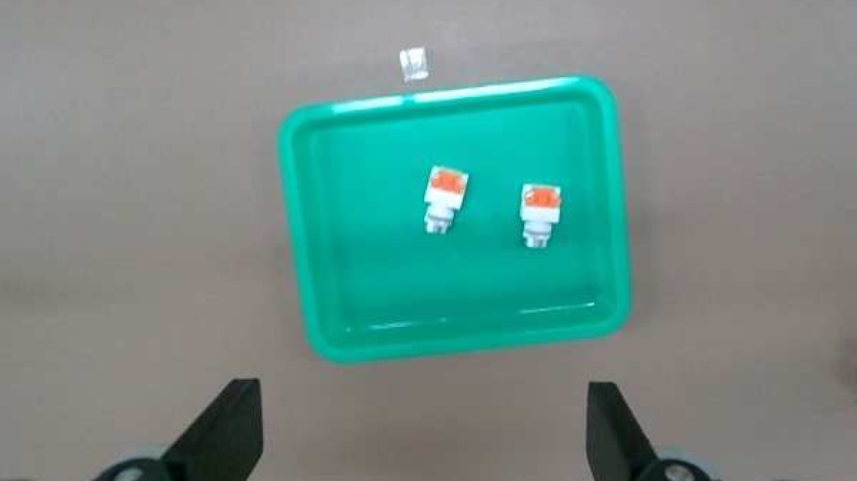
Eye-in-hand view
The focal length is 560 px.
Question: Compute the x-y correction (tool frame, no approach) needed to point the gripper at the small pale scrap @ (416, 64). (in meters)
Answer: 0.037 m left and 0.149 m up in the gripper's frame.

